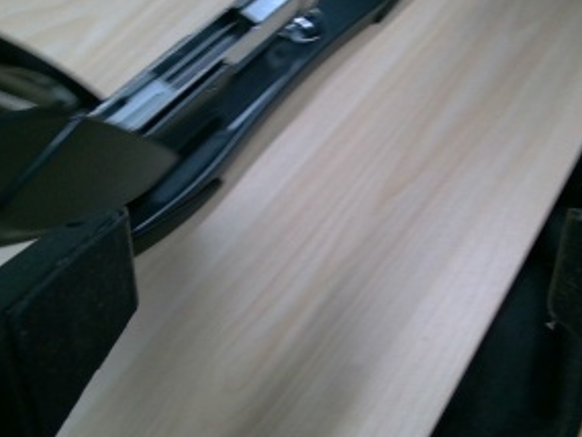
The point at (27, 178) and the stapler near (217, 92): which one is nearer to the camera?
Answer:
the point at (27, 178)
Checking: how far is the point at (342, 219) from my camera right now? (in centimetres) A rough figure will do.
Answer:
20 centimetres
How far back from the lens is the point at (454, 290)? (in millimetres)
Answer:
191 millimetres
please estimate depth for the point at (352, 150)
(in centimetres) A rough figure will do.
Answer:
21 centimetres
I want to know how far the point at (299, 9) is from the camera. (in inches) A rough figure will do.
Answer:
8 inches
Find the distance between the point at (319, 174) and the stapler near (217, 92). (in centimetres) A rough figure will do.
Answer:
6 centimetres
